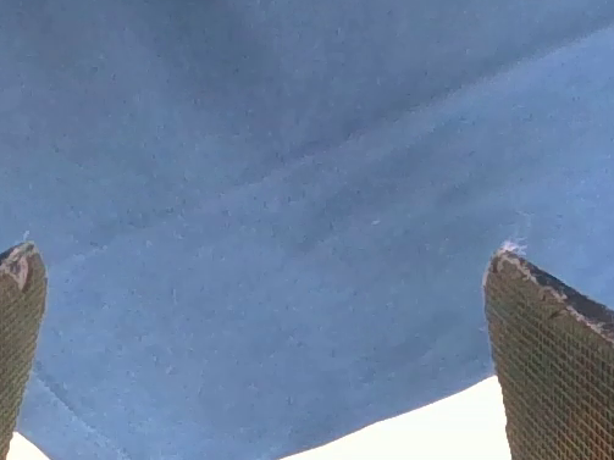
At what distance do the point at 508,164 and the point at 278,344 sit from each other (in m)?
0.100

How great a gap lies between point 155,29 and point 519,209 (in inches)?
5.06

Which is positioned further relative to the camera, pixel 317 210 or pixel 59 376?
pixel 59 376

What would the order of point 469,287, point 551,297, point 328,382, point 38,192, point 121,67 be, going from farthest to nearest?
1. point 328,382
2. point 469,287
3. point 38,192
4. point 121,67
5. point 551,297

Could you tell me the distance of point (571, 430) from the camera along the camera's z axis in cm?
10.9

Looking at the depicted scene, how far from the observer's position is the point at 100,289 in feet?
0.849

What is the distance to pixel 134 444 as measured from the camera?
0.305m

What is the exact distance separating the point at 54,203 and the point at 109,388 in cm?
8.1

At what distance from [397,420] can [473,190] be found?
10.6 centimetres

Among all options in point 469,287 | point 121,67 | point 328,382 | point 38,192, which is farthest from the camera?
point 328,382

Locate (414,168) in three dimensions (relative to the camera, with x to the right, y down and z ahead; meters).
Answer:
(0.032, -0.019, 0.245)

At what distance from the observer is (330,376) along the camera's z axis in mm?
294

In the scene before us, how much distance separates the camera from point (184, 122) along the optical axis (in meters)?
0.226

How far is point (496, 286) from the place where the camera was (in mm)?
143

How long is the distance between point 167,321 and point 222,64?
0.097 meters

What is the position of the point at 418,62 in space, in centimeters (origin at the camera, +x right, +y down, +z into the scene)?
(3.1, -4.8, 22.4)

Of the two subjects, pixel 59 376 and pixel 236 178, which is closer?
pixel 236 178

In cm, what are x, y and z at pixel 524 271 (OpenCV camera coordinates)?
(3.5, 0.6, 13.1)

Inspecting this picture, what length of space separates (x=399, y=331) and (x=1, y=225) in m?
0.139

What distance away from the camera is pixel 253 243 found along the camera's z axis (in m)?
0.255

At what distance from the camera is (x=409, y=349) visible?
29.0 centimetres

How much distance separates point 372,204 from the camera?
251 millimetres

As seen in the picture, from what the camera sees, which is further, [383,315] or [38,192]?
[383,315]
